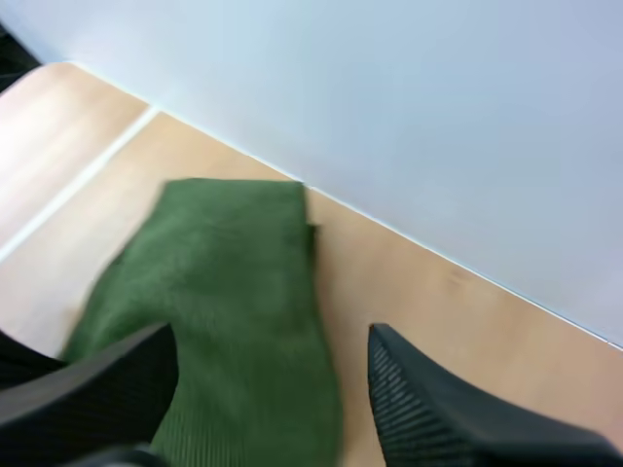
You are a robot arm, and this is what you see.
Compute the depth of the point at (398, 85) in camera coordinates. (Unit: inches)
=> Roughly 6.5 in.
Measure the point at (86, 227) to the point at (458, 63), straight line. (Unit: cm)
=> I get 32.9 cm.
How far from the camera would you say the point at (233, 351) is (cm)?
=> That's 24.5 cm.
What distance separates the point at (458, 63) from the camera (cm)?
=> It's roughly 13.9 cm from the lens.
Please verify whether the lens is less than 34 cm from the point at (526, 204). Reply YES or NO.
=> YES
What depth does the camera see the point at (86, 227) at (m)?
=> Its depth is about 0.334 m.
